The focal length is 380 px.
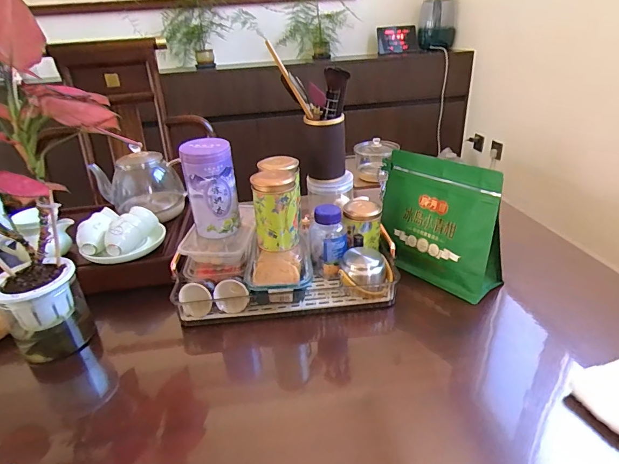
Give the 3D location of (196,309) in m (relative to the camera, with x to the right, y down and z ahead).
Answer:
(-0.176, 0.121, 0.599)

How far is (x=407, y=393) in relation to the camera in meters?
2.495

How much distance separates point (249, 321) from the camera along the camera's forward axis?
620 mm

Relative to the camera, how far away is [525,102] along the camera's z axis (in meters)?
1.849

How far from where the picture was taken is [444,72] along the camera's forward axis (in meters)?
2.034

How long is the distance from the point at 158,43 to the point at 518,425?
106.56 inches

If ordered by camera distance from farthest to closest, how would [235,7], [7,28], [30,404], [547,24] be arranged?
[235,7] > [547,24] > [30,404] > [7,28]

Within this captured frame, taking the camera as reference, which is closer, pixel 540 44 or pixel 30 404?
pixel 30 404

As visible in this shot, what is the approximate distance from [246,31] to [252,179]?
1.692 metres

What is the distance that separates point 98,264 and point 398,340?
213.0 cm

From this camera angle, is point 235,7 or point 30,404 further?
point 235,7

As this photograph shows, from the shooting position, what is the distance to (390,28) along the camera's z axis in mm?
2257

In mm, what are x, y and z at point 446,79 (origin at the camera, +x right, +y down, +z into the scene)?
(728, -811, 2049)

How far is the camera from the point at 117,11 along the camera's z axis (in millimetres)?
1872

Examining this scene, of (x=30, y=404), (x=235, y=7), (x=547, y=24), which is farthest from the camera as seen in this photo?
(x=235, y=7)

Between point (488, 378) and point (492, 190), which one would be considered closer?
point (492, 190)

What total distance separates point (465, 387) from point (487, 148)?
139.2 cm

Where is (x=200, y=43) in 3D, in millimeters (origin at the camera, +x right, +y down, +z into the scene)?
(-578, -1002, 2045)

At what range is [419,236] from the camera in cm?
68.6

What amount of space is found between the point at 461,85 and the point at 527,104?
0.366 meters

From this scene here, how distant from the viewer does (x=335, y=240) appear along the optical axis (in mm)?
648

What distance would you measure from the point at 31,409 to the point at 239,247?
1.635 feet

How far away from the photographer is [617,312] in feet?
2.917
